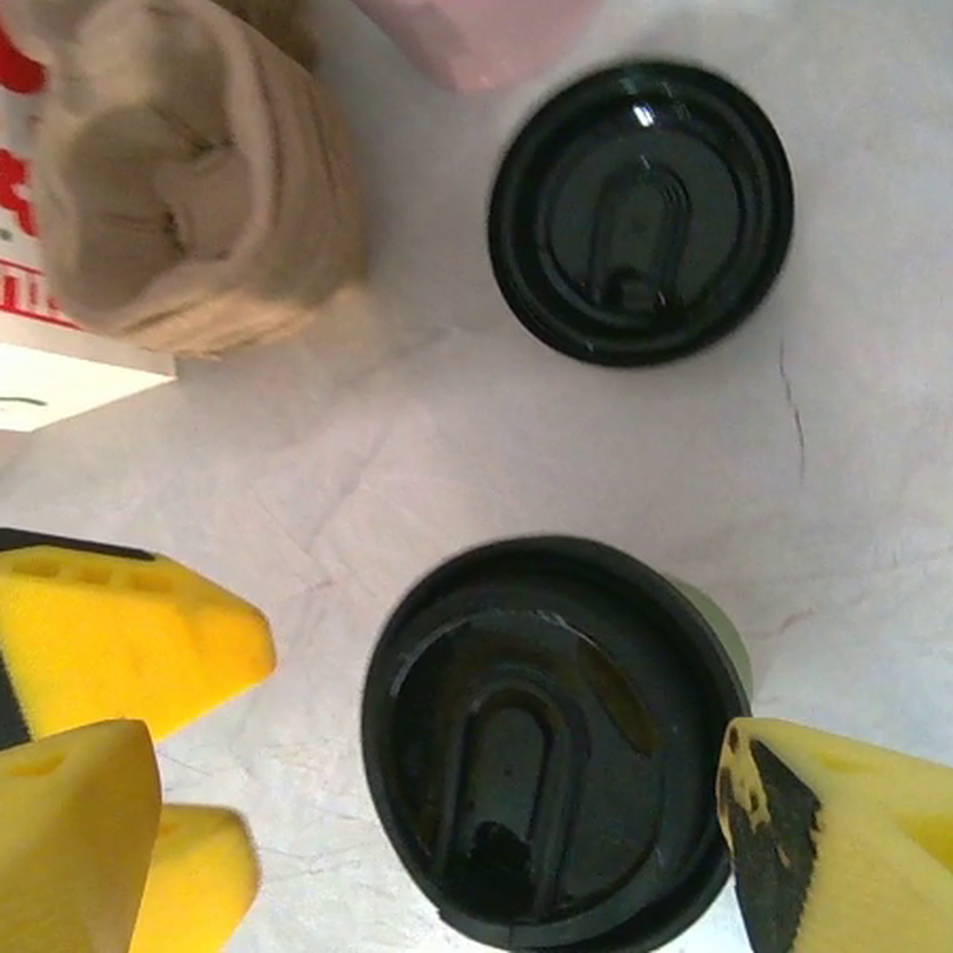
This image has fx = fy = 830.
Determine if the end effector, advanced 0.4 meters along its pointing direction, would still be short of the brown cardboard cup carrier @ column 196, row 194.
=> no
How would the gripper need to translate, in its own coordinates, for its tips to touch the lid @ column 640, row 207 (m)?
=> right by 0.066 meters, up by 0.027 meters, forward by 0.199 meters
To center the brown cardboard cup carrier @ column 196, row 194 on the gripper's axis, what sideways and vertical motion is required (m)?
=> left by 0.091 meters, up by 0.020 meters
